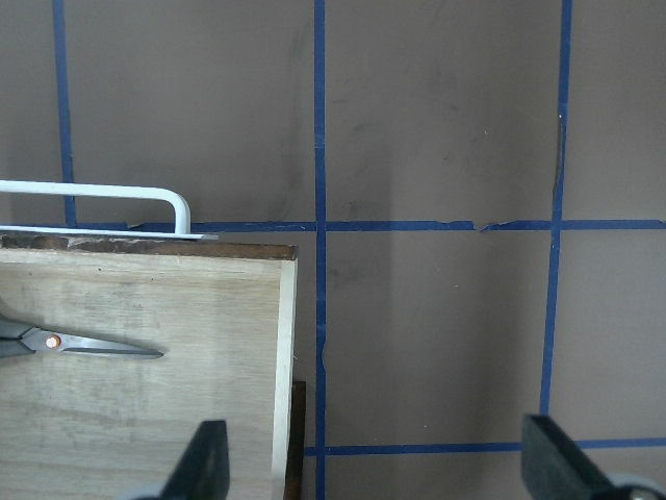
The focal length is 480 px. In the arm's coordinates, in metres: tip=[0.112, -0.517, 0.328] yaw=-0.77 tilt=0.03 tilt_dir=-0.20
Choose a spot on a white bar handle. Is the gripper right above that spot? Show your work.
White bar handle: at (7, 186)
Where the gripper would land: (340, 282)
Offset right in the image ≈ -0.226 m
Offset up in the image ≈ 0.090 m
Image right, in the arm's axes = (cos(yaw), sin(yaw)) = (cos(-0.77), sin(-0.77)) = (0.718, -0.696)
Image up, in the arm's axes = (-sin(yaw), cos(yaw)) = (0.696, 0.718)
Move = offset right × image right + offset up × image up = -0.226 × (0.718, -0.696) + 0.090 × (0.696, 0.718) = (-0.100, 0.222) m
New position = tip + move = (0.112, -0.517) + (-0.100, 0.222) = (0.012, -0.295) m
Distance to move = √((-0.100)² + 0.222²) = 0.243 m
Lined up (within 0.02 m)? 0.243 ≥ 0.02, so no
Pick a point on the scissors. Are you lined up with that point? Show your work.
Scissors: at (22, 339)
Where the gripper would land: (340, 282)
Offset right in the image ≈ -0.235 m
Offset up in the image ≈ -0.018 m
Image right, in the arm's axes = (cos(yaw), sin(yaw)) = (cos(-0.77), sin(-0.77)) = (0.718, -0.696)
Image up, in the arm's axes = (-sin(yaw), cos(yaw)) = (0.696, 0.718)
Move = offset right × image right + offset up × image up = -0.235 × (0.718, -0.696) + (-0.018) × (0.696, 0.718) = (-0.181, 0.151) m
New position = tip + move = (0.112, -0.517) + (-0.181, 0.151) = (-0.069, -0.366) m
Distance to move = √((-0.181)² + 0.151²) = 0.236 m
Lined up (within 0.02 m)? 0.236 ≥ 0.02, so no
